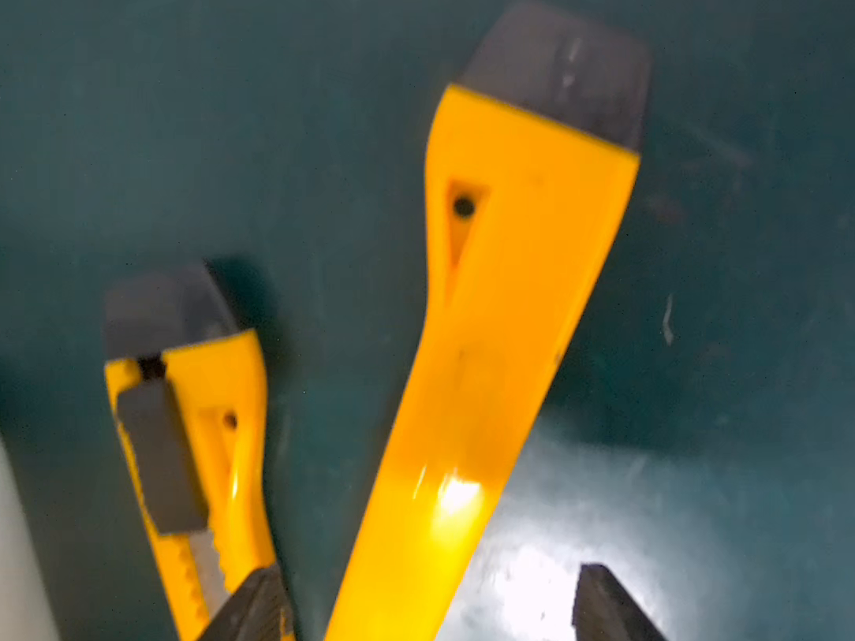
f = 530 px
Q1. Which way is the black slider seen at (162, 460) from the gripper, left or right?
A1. Left

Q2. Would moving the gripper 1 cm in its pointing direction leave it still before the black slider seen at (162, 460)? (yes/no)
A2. Yes

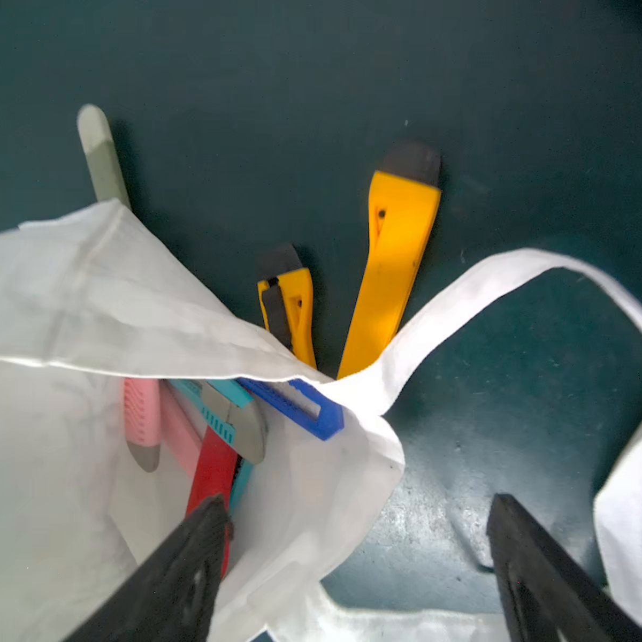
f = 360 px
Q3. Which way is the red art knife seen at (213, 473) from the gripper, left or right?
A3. Left

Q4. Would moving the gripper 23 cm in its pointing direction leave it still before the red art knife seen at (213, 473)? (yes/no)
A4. No

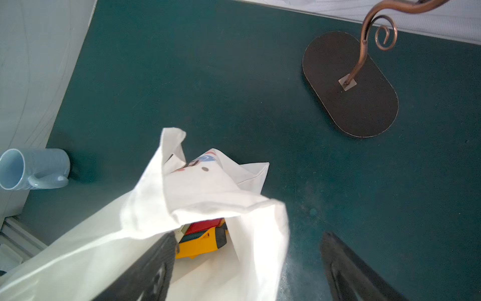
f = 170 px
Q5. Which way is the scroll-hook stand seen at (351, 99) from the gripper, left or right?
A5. Right

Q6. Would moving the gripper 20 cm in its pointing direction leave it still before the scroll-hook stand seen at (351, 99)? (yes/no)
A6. Yes

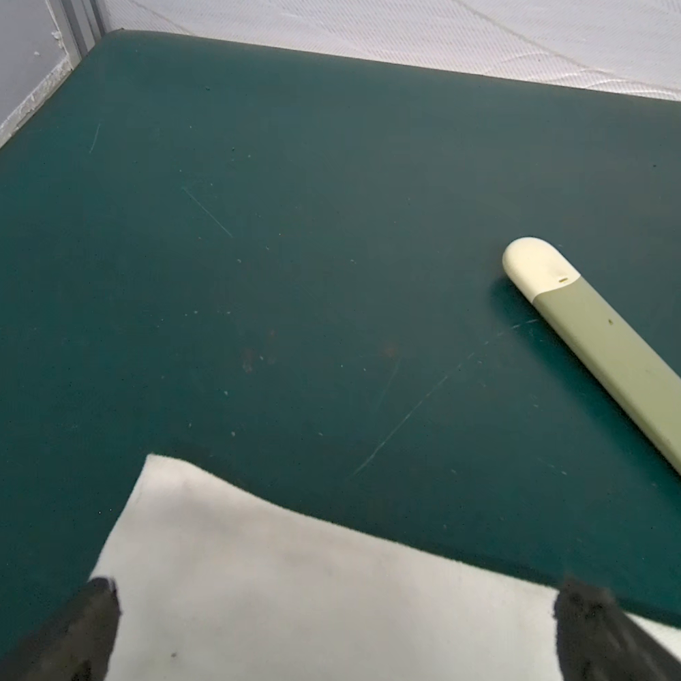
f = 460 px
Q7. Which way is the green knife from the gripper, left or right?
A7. Right

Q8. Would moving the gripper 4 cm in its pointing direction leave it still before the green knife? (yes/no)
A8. Yes

